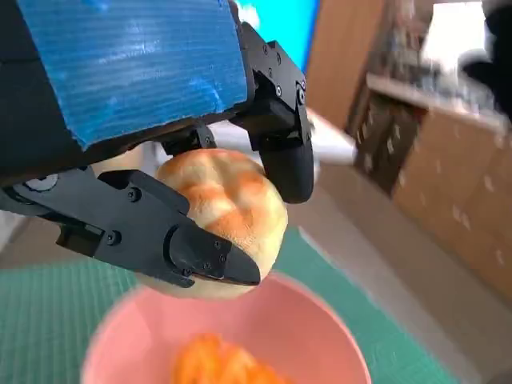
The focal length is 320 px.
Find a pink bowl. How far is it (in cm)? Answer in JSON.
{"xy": [313, 341], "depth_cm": 28.5}
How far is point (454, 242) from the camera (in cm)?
215.4
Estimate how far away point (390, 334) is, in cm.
39.8
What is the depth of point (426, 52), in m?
2.70
